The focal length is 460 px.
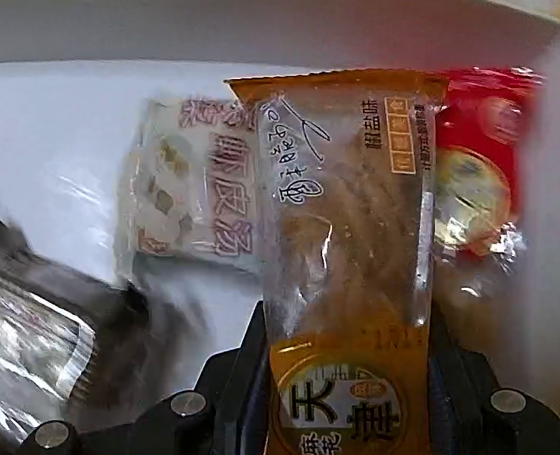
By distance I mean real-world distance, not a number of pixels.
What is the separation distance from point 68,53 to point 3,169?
39 millimetres

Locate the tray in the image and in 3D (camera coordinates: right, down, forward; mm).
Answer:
(202, 1), at (-23, -61, 116)

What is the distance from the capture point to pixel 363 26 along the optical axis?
119 mm

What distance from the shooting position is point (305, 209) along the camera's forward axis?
9.3 cm

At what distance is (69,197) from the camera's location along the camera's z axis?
0.384 ft

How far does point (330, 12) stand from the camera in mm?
116

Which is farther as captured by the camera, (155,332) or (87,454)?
(155,332)

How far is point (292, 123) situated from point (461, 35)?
62 mm

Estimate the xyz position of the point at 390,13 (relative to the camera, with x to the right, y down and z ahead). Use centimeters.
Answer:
(2.9, -5.8, 11.4)

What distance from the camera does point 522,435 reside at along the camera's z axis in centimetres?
6.2

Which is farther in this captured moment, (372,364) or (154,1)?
(154,1)

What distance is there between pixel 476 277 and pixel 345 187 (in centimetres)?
5.0

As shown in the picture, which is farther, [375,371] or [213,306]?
[213,306]

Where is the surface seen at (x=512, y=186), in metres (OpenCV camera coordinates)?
(0.064, -0.011, 0.117)

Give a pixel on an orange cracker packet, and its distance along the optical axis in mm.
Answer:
(348,272), 90 mm

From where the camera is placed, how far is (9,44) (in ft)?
0.404

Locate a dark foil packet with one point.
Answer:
(14,341)

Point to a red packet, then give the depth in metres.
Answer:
(485, 168), 0.117 metres

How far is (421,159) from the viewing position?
3.67 inches

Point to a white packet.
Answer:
(179, 182)

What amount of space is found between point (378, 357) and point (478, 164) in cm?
6.3

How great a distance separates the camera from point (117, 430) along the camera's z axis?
0.250 feet
